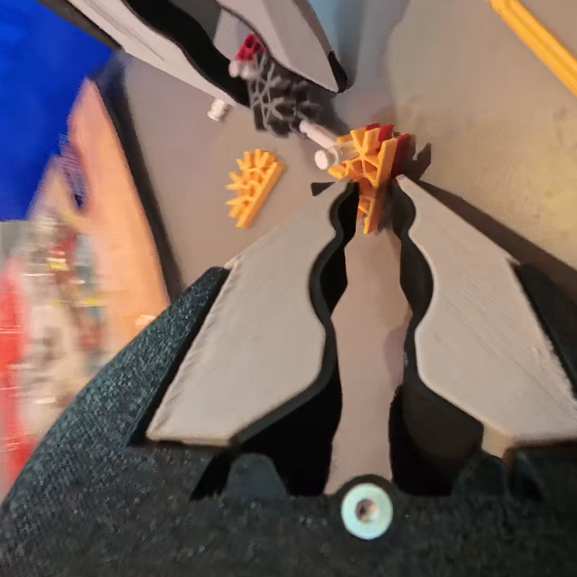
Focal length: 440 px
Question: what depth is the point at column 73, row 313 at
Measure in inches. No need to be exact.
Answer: 14 in

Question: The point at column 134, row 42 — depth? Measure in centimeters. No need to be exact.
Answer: 17 cm

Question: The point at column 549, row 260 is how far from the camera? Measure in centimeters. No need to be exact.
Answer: 11 cm

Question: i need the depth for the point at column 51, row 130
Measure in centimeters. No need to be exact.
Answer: 36 cm

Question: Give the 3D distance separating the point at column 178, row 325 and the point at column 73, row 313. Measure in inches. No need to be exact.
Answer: 12 in

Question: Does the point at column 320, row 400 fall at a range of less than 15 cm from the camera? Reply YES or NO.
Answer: YES

